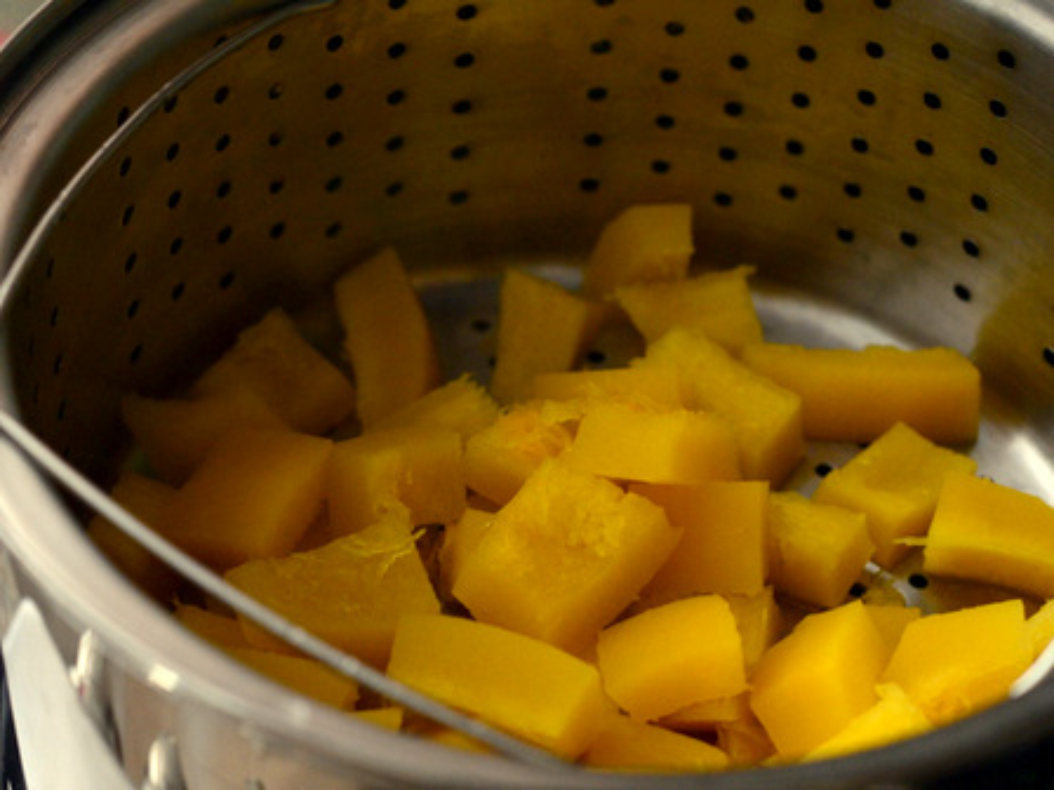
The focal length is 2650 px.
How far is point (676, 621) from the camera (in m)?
0.51
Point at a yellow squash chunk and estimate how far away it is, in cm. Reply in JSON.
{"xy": [876, 391], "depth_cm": 56.8}
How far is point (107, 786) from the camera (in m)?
0.45
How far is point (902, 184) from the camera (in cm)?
57.4
